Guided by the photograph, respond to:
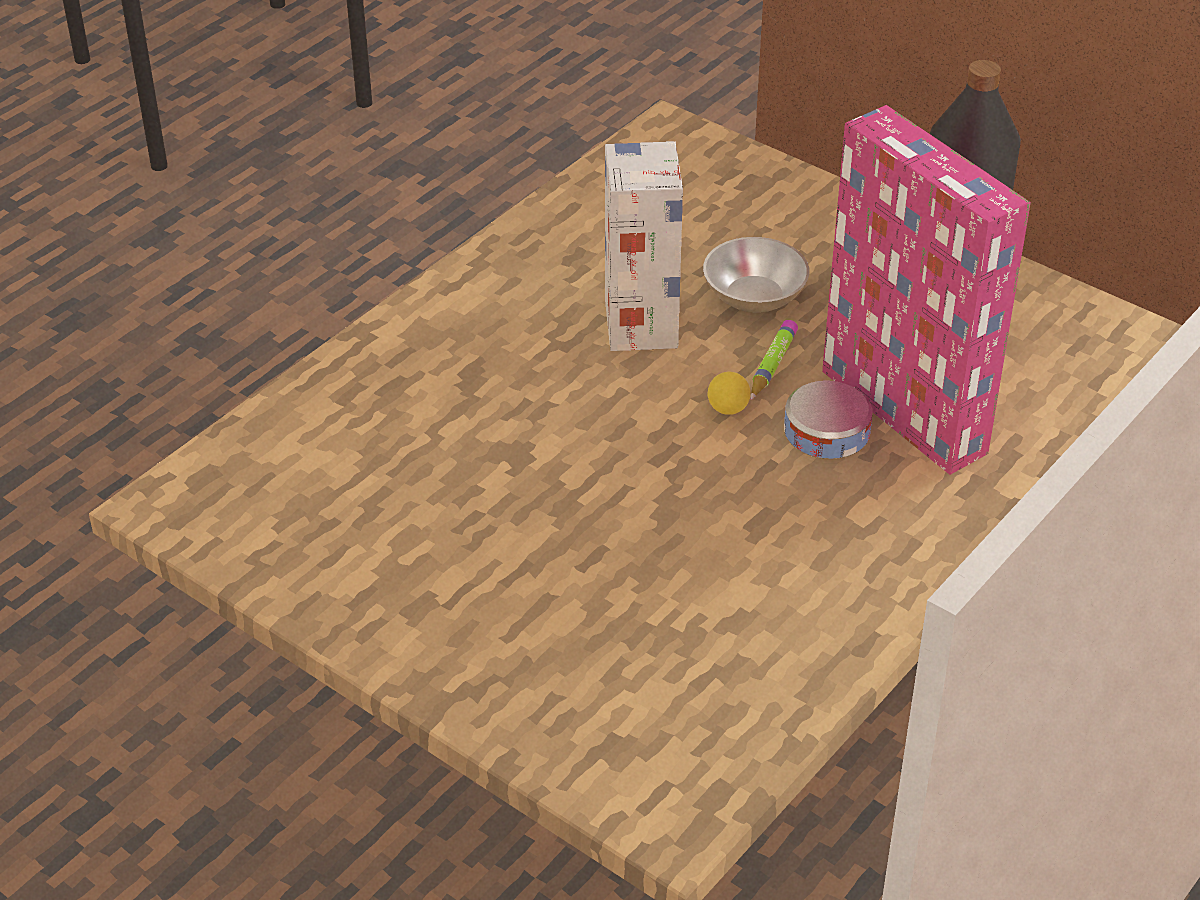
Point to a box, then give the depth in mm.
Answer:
[922, 285], 1951 mm

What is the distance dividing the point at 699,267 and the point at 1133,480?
0.89 metres

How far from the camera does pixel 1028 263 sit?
228.5 centimetres

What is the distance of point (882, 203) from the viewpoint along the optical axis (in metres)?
1.95

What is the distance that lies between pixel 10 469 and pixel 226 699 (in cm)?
56.2

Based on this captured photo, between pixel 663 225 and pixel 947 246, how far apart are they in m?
0.31

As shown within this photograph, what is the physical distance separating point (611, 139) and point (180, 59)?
1572 mm

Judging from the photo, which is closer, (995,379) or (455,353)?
(995,379)

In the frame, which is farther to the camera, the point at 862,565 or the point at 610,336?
the point at 610,336

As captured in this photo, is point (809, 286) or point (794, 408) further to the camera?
point (809, 286)

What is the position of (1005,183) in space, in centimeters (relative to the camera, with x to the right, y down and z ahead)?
(39.5, -26.0, 205.1)

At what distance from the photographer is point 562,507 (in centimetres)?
200.9

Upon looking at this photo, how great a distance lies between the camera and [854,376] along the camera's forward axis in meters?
2.11

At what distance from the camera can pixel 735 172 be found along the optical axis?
2.41 m

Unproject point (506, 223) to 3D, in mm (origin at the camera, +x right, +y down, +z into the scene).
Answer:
(-104, -252, 2341)

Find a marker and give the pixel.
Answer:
[773, 356]

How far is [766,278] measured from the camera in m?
2.26

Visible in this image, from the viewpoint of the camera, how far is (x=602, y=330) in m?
2.20

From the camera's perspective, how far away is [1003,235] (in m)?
1.86
